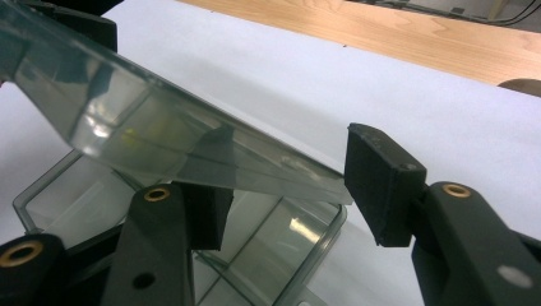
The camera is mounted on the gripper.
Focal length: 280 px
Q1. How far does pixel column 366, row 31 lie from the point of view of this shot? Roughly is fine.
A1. Approximately 31 centimetres.

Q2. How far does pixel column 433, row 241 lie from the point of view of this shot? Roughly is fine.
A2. Approximately 7 centimetres.

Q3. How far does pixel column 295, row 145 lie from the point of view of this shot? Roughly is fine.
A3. Approximately 22 centimetres.

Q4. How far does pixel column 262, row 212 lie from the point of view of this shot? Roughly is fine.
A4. Approximately 19 centimetres.

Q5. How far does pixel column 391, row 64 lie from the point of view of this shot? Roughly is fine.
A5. Approximately 24 centimetres.

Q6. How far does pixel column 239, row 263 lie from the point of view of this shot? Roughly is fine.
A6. Approximately 18 centimetres.

